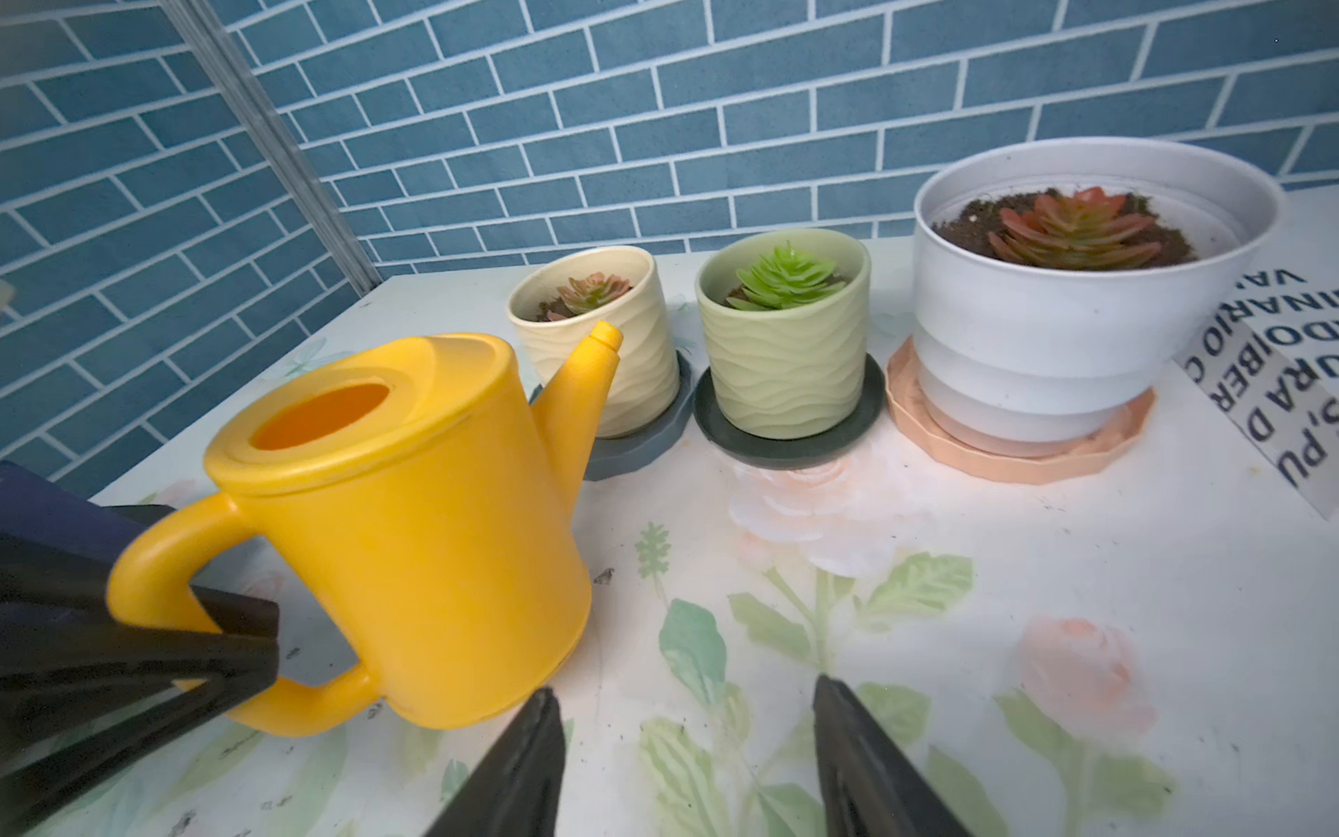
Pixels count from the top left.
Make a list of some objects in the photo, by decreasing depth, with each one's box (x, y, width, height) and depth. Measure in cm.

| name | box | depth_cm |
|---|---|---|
| cream plant pot | [507, 246, 173, 192] | 33.1 |
| dark green plant saucer | [530, 352, 163, 129] | 32.9 |
| pink plant saucer | [886, 339, 270, 146] | 30.6 |
| dark green plant saucer | [694, 354, 192, 116] | 30.2 |
| green succulent | [727, 244, 118, 67] | 28.3 |
| cream plant pot | [696, 229, 174, 210] | 27.5 |
| red succulent | [988, 187, 173, 84] | 22.0 |
| white plant pot | [914, 137, 369, 318] | 21.2 |

